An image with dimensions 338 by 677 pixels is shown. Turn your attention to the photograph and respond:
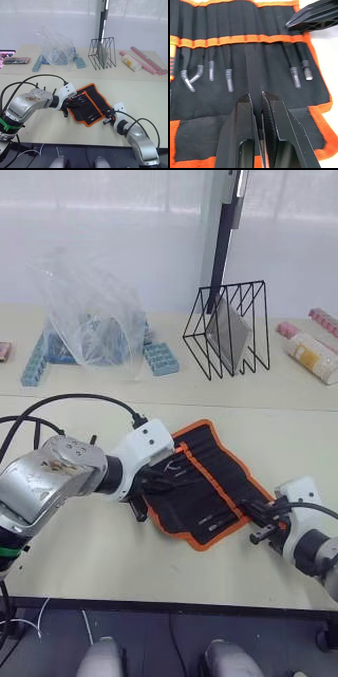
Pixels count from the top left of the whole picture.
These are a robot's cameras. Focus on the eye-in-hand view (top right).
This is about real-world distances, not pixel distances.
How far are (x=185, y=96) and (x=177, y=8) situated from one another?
12.1 centimetres

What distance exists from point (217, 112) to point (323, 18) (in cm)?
16.0

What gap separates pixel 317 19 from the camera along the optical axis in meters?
0.166

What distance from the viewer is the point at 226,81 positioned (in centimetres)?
15.3

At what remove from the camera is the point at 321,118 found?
15.2 cm

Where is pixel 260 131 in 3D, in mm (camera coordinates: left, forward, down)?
(-4, 82, 28)

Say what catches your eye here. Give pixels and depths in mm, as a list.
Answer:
- tweezers [254, 73]: 102 mm

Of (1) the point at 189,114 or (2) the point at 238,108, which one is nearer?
(2) the point at 238,108

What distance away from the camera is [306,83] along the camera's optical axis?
0.167 m

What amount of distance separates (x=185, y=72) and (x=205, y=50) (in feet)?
0.117

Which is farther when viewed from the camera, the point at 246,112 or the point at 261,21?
the point at 261,21

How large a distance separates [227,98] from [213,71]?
35mm

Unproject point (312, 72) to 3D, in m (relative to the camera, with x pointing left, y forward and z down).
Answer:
(-0.072, 0.174, -0.014)

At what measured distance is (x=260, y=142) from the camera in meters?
0.081

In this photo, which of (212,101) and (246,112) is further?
(212,101)

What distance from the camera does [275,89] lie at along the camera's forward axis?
15.9 centimetres

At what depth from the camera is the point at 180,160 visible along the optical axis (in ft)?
0.390

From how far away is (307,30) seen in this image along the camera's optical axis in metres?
0.186
